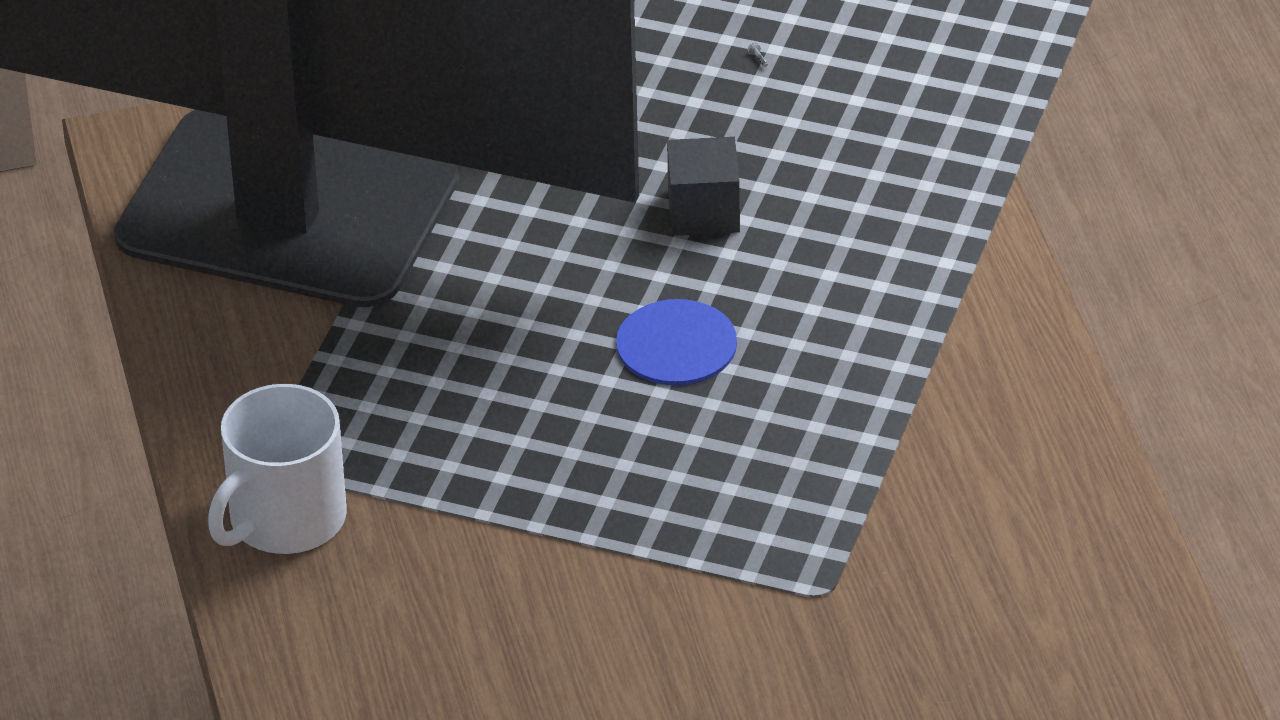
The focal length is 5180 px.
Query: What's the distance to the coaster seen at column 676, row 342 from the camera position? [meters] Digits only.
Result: 3.68
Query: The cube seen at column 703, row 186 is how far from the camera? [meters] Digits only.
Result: 3.73
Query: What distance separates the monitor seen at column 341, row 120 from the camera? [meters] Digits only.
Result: 3.71
